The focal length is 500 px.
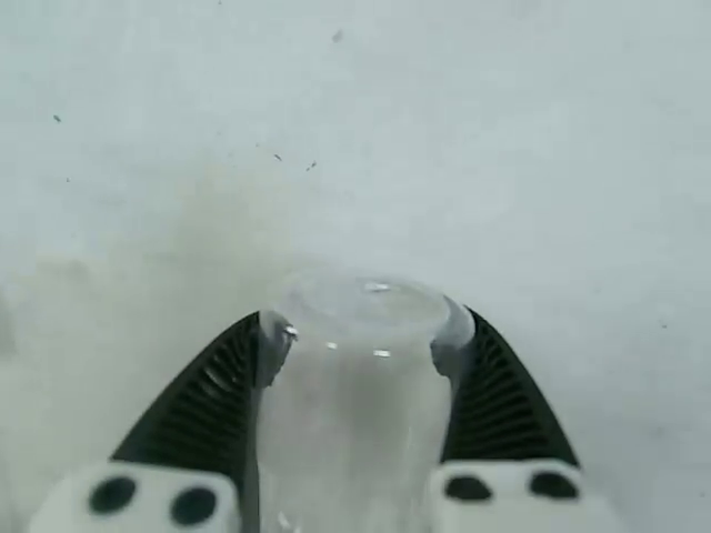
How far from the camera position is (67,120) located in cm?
14.5

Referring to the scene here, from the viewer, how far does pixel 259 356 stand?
0.391ft

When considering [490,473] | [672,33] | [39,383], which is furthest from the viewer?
[39,383]

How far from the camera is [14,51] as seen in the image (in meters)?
0.142

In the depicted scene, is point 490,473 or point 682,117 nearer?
point 490,473

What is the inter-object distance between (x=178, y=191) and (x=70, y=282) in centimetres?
4.9

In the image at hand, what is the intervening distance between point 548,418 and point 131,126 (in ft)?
0.431

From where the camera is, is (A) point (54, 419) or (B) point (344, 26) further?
(A) point (54, 419)

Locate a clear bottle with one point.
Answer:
(360,333)

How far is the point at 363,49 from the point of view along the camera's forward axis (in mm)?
129

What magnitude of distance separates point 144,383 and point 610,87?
0.162 metres

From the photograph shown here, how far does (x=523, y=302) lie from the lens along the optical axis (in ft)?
0.457

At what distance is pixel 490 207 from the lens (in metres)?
0.134

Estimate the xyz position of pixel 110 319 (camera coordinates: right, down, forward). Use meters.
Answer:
(-0.082, 0.017, 0.161)

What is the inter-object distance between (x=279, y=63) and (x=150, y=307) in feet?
0.275

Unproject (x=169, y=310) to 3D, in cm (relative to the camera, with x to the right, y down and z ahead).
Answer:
(-6.2, 1.4, 15.7)

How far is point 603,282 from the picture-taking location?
135 mm

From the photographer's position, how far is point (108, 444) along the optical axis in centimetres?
17.6
